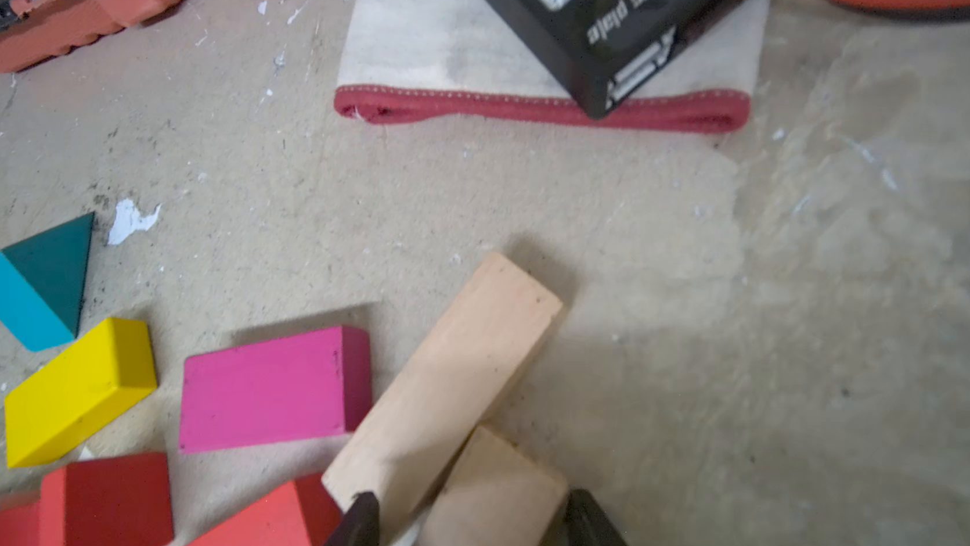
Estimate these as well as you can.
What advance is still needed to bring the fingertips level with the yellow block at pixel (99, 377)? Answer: roughly 5.3 centimeters
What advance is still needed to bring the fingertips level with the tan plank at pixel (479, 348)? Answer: roughly 2.4 centimeters
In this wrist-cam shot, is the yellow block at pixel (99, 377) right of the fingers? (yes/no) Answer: no
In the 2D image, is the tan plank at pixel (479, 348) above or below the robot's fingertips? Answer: above
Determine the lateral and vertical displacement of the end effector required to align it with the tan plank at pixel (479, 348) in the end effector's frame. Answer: right by 0.3 centimeters; up by 2.9 centimeters
